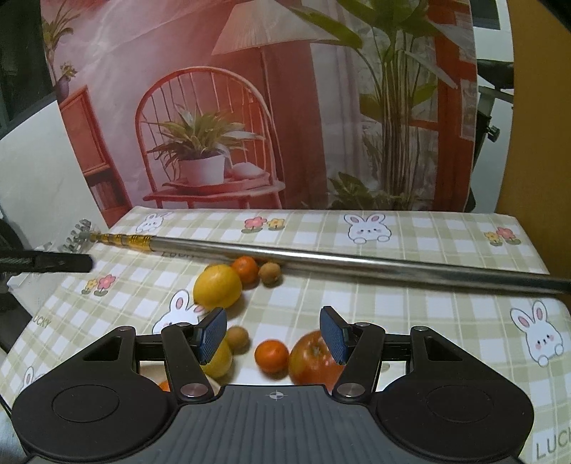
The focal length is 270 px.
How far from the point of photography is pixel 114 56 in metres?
0.50

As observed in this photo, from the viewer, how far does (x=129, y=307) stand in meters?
0.37

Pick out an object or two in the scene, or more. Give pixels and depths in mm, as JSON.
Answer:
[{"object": "red apple", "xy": [311, 362], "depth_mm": 212}, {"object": "mandarin", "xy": [271, 356], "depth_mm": 252}, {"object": "metal pole", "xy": [357, 262], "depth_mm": 330}]

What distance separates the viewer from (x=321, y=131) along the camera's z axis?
1.900 ft

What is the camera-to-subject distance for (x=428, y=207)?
0.61 meters

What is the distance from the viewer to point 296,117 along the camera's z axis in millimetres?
568

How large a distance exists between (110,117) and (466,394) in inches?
35.97

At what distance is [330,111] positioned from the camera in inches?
21.33

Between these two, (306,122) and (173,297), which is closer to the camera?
(173,297)

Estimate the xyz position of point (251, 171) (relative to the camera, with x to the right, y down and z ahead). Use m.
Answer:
(-0.059, -0.209, 0.688)

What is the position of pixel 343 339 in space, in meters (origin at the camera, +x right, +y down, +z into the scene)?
(0.027, 0.035, 0.099)

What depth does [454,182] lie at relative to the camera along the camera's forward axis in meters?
0.55

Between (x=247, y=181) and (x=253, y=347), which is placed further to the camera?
(x=247, y=181)

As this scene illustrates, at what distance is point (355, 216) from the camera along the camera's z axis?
1.515ft

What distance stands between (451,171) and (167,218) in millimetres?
695

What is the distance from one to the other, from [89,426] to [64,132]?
57.70 inches

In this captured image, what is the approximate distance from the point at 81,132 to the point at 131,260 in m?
0.60

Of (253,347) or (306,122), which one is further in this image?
(306,122)
